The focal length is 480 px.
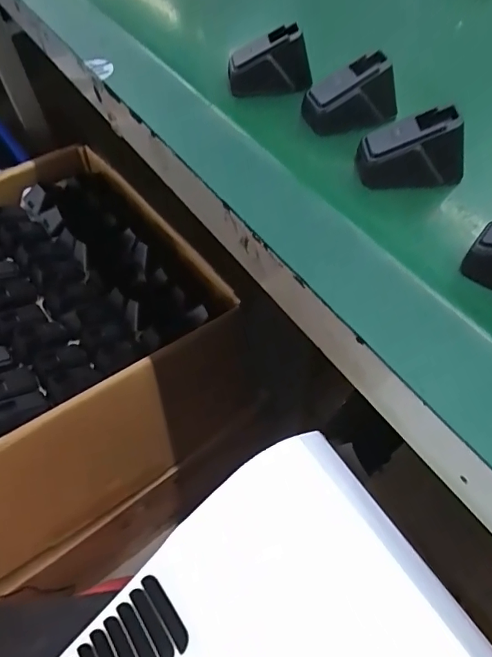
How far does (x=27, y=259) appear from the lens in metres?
0.692

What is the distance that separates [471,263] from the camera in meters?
0.281

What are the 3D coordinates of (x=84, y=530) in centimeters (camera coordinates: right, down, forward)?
(-22.2, 27.8, 65.8)

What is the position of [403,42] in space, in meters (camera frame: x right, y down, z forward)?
(0.371, -0.672, 1.119)

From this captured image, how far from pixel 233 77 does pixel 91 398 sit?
407 mm

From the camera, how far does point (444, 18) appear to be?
1.122 m

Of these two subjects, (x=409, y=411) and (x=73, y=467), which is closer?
(x=409, y=411)

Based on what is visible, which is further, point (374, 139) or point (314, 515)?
point (374, 139)

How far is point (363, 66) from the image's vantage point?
349 millimetres

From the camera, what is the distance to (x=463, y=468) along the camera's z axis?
10.40 inches

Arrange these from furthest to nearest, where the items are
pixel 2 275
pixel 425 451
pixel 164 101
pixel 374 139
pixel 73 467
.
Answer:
pixel 2 275 → pixel 73 467 → pixel 164 101 → pixel 374 139 → pixel 425 451

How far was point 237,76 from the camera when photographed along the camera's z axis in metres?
0.380

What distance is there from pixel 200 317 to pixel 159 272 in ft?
0.341

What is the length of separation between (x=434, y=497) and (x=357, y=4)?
1001 millimetres

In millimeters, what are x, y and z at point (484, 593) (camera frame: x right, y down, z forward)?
(395, 438, 796)

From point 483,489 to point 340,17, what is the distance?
1.090 m

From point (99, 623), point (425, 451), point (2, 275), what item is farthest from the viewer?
point (2, 275)

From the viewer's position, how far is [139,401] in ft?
2.099

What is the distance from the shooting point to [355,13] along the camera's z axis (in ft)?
3.399

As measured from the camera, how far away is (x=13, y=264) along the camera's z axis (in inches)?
27.72

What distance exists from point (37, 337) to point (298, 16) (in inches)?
32.90

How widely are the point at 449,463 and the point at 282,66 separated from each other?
1.060 ft

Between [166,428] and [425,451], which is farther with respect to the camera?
[166,428]
